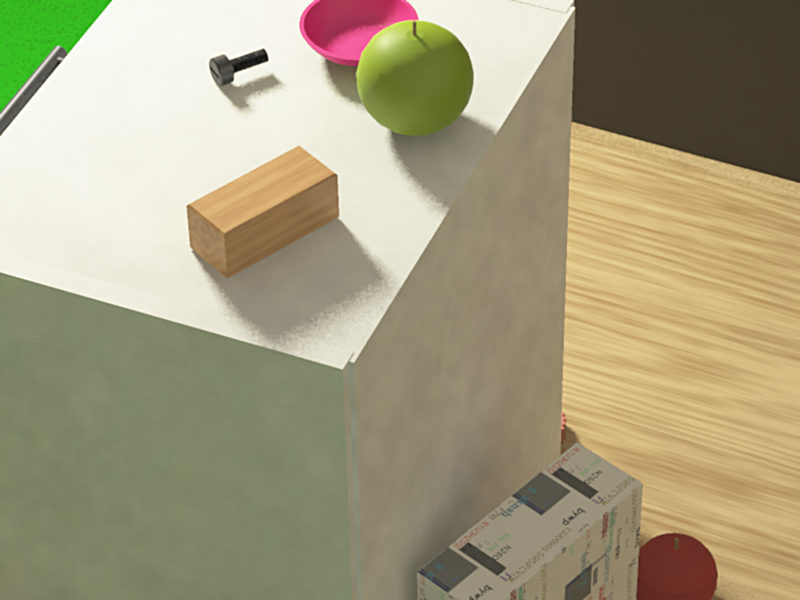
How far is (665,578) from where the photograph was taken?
2.003 m

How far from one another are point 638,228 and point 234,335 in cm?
81.0

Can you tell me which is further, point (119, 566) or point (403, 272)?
point (119, 566)

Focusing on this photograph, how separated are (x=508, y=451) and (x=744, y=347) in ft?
1.146

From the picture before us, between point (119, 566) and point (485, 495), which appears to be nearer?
point (119, 566)

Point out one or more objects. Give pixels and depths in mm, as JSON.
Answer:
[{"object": "block", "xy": [263, 211], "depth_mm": 1637}, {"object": "bowl", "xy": [349, 25], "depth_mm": 1821}]

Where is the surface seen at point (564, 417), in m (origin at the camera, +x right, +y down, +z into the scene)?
(0.128, 0.091, 2.172)

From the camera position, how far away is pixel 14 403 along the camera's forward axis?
1731 mm

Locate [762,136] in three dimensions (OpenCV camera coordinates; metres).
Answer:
(0.309, -0.140, 2.384)

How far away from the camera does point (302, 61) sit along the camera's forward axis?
1.800 metres

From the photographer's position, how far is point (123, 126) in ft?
5.755

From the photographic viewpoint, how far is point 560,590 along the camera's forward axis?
183.5 centimetres

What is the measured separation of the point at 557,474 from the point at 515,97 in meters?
0.262

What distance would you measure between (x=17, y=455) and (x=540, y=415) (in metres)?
0.437

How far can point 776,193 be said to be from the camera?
7.843 ft

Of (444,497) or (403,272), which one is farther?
(444,497)

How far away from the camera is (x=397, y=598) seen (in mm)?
1804

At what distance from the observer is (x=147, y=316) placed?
1627 millimetres
